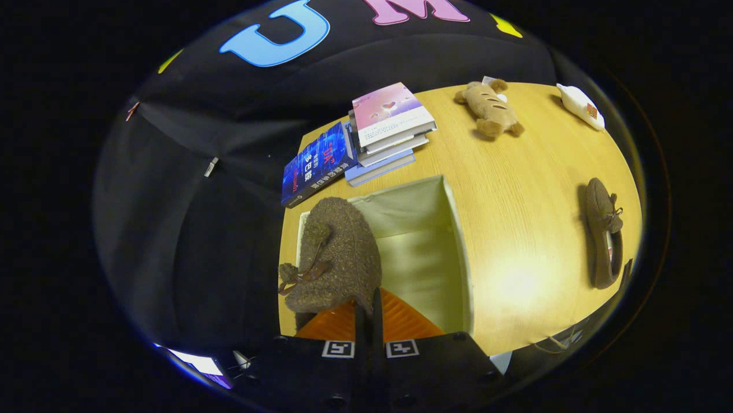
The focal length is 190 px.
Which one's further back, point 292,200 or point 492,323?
point 292,200

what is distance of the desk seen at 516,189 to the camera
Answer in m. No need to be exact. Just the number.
0.28

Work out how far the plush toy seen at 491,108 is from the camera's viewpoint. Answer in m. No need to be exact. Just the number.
0.30

